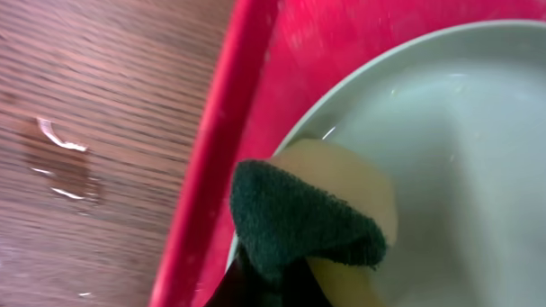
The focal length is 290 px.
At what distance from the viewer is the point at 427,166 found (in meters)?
0.114

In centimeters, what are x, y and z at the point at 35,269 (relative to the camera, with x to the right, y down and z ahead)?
(-8.8, 4.3, 10.6)

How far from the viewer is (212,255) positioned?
4.45 inches

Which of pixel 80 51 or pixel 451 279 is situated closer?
pixel 80 51

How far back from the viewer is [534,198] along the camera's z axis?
120 millimetres

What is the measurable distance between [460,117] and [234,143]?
88mm

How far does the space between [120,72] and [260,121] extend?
5.3cm

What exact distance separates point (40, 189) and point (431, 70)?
14.9 centimetres

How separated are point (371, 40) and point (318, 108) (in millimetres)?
37

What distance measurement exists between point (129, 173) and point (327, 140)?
0.074 meters

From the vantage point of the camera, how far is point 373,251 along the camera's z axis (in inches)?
4.29

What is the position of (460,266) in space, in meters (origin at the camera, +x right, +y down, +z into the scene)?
(0.078, 0.047, 0.120)

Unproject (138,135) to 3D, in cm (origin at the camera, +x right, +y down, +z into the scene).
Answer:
(-4.9, -0.7, 10.6)

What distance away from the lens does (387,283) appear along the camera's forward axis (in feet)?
0.387

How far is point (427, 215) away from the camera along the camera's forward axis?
0.117 meters

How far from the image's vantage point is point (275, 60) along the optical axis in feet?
0.355

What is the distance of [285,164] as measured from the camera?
0.096 m

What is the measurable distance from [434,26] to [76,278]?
0.549 feet

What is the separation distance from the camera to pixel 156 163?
0.351 ft
